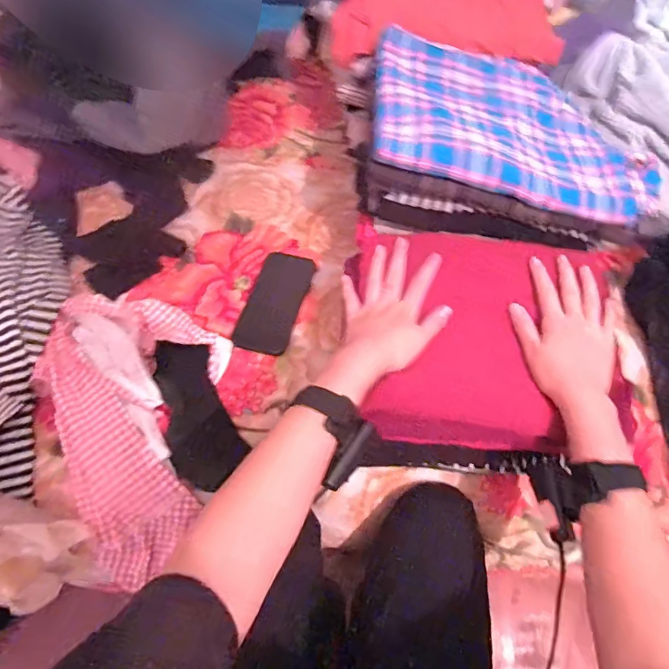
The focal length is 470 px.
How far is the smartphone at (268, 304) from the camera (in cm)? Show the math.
Opposite edges: (292, 254), (255, 352)
Actual size across the view ~ 15.5 cm
Apparent size = sqrt((292 - 255)**2 + (352 - 254)**2) = 105 px
Depth = focal length * actual size / apparent size = 470 * 15.5 / 105 = 69.4 cm
